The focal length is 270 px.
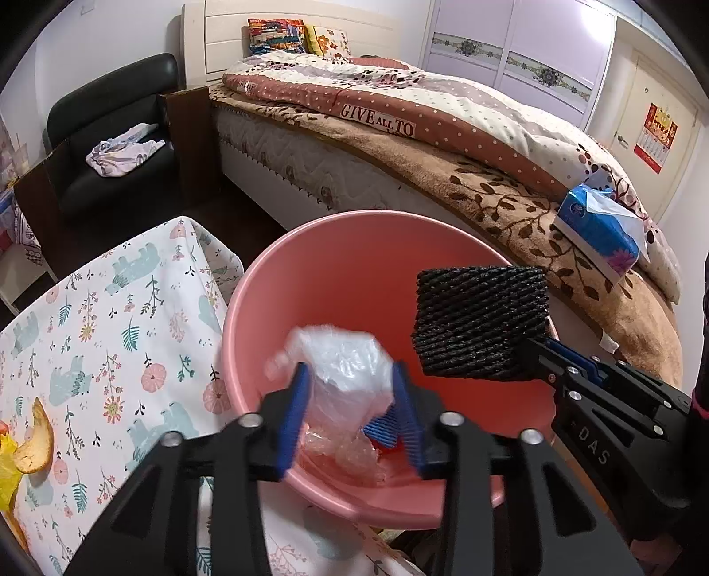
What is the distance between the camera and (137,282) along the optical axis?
7.33 inches

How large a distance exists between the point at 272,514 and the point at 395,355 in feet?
0.771

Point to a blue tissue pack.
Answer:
(598, 231)

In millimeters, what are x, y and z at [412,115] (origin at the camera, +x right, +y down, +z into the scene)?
(104, -325, 390)

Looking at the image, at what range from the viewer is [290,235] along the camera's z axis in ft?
0.609

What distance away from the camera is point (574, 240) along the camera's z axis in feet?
0.934

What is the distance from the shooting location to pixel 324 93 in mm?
500

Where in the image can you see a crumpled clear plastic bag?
[344, 359]

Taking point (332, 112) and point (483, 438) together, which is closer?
point (483, 438)

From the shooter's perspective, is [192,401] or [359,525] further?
[192,401]

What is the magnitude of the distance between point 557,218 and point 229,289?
489 millimetres

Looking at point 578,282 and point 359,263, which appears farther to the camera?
point 578,282

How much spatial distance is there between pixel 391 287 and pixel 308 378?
0.165m

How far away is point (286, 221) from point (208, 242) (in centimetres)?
53.7

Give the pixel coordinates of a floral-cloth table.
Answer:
[89,319]

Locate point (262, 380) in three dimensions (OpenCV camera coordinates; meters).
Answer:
(-0.053, 0.047, 0.151)

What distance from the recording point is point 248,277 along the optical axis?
15.7 cm

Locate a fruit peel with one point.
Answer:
(36, 443)

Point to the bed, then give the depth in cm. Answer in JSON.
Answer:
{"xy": [443, 146], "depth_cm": 39.7}

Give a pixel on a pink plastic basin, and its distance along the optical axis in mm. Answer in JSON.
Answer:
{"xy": [355, 248], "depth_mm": 225}

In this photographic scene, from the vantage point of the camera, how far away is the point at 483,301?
171 mm

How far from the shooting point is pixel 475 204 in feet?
1.126

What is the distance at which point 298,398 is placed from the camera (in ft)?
0.307
